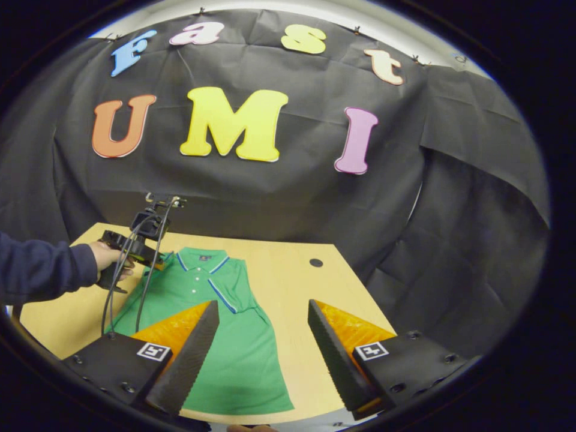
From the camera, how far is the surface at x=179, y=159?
It's about 22.4 in away.
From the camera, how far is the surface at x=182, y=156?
It's about 22.3 in away.
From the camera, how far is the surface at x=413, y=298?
It's about 28.4 in away.
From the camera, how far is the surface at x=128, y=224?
It's about 24.0 in away.
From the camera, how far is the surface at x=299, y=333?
It's about 15.0 in away.
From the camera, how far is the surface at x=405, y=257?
It's about 32.5 in away.
